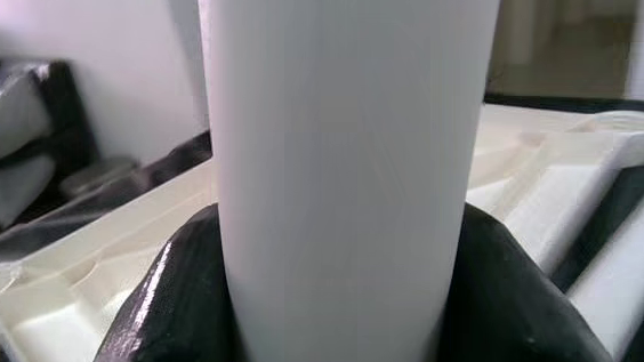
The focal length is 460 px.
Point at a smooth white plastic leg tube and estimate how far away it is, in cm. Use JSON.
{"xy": [354, 21], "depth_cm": 5.2}
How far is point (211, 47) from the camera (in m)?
0.060
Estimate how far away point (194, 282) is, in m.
0.064
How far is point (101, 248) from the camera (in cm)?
39.2
